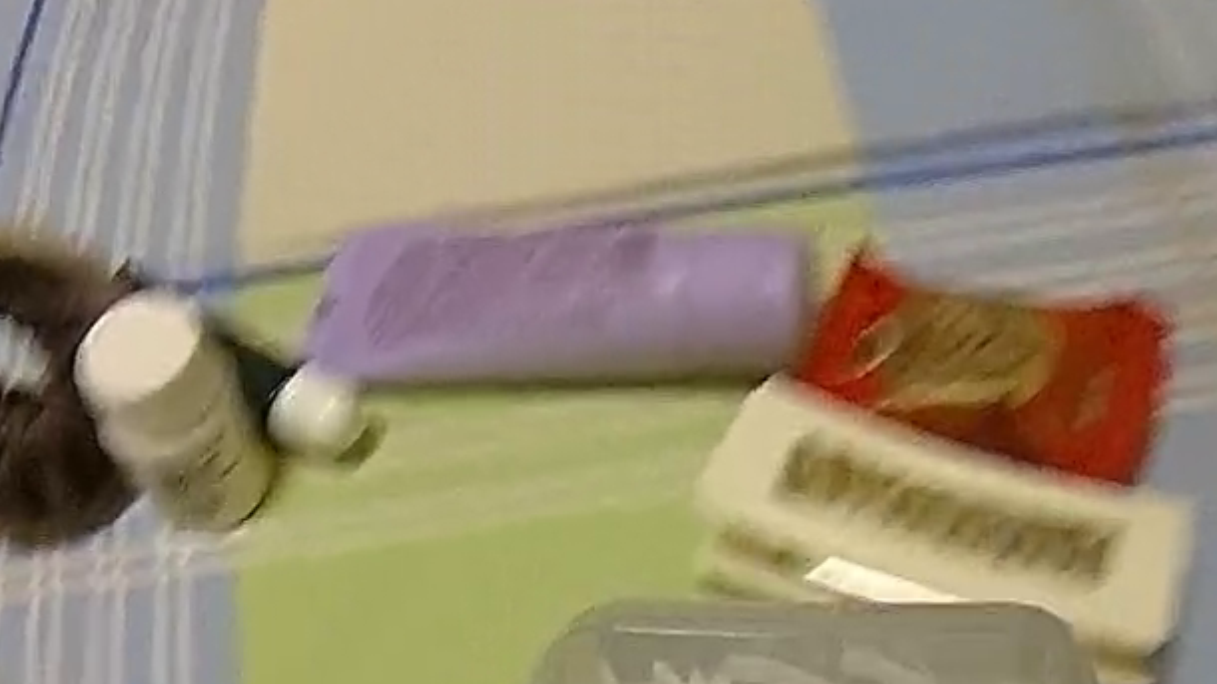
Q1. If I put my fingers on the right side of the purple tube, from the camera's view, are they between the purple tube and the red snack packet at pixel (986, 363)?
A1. Yes

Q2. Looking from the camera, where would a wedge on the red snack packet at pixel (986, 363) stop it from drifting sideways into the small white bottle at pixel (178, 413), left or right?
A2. Left

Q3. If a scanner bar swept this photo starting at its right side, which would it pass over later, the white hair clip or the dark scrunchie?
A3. The dark scrunchie

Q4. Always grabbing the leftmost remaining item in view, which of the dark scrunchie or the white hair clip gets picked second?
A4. The white hair clip

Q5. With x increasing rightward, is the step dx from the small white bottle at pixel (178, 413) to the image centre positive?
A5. Yes

